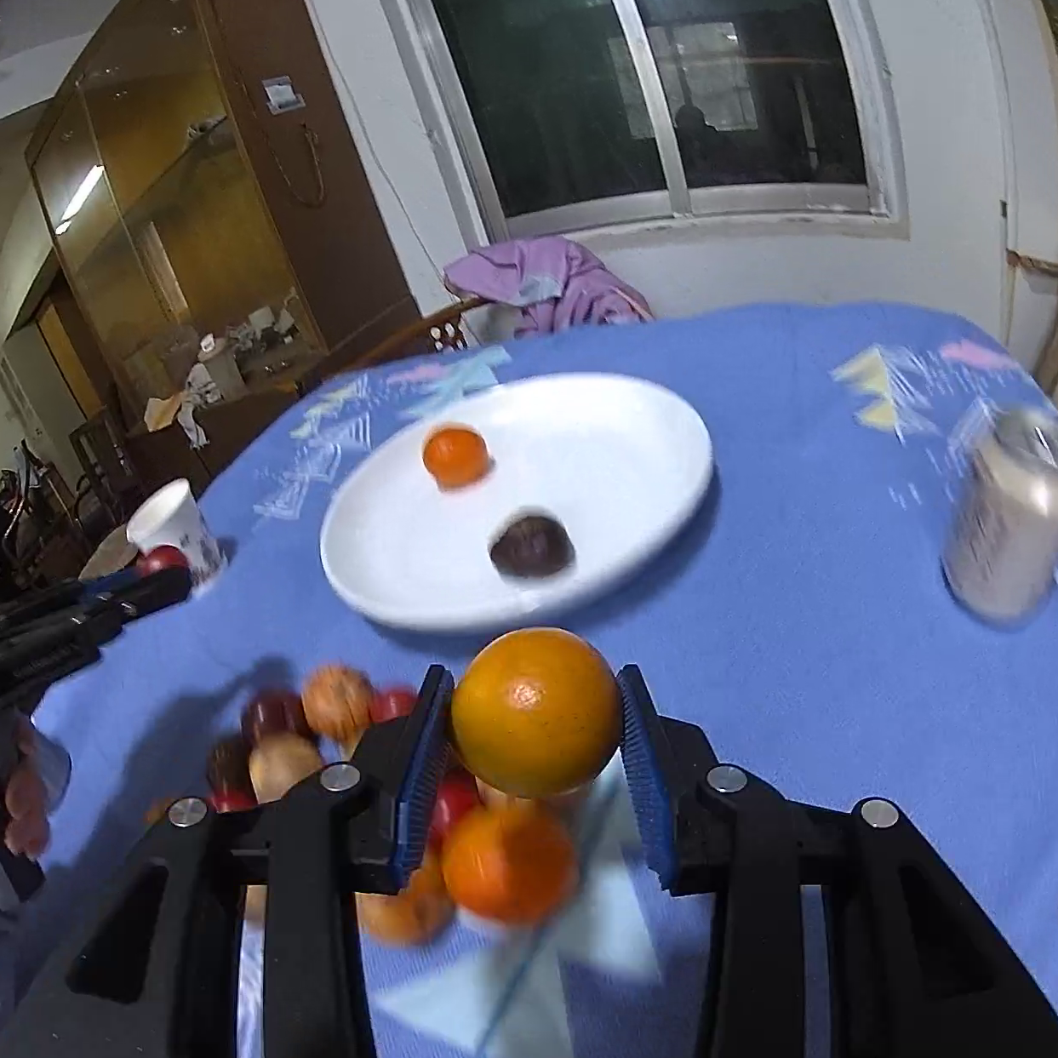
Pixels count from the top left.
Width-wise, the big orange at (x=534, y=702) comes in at 3.5 cm.
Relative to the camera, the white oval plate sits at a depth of 35.8 cm.
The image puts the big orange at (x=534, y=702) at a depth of 9.7 cm.
